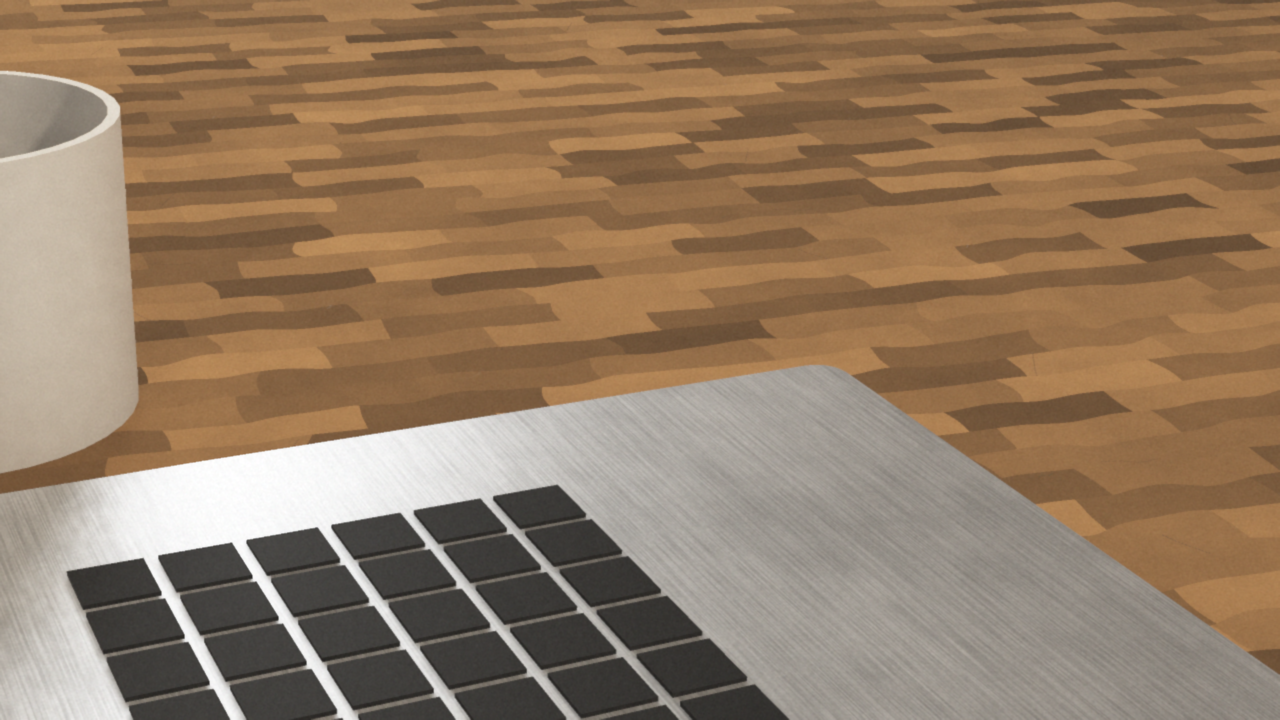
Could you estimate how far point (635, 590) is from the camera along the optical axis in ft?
1.420

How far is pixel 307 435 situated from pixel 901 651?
0.183 metres

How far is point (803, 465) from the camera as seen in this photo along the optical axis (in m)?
0.494

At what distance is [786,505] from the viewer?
474 millimetres

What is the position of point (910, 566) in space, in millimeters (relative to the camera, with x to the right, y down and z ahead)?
(58, 44, 448)

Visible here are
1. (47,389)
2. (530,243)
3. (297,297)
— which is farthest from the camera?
(530,243)

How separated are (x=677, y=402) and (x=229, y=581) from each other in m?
0.138

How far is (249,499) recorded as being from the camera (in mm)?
469

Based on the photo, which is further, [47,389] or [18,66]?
[18,66]

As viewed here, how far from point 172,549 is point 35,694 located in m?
0.061

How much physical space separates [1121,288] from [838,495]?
20.7cm

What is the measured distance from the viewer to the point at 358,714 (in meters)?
0.385

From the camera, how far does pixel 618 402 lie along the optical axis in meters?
0.526

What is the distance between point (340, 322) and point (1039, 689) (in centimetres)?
27.0

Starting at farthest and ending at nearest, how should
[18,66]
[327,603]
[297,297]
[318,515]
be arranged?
[18,66]
[297,297]
[318,515]
[327,603]

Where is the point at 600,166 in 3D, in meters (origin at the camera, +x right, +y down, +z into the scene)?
(-0.014, -0.070, 0.755)

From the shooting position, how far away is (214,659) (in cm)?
40.3

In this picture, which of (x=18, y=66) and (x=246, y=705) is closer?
(x=246, y=705)

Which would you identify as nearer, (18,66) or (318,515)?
(318,515)

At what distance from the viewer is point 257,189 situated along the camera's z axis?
71.8 cm

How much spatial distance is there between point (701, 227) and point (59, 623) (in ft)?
1.066

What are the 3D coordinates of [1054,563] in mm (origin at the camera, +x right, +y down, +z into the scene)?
(90, 44, 452)

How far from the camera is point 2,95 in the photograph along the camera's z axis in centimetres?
55.4
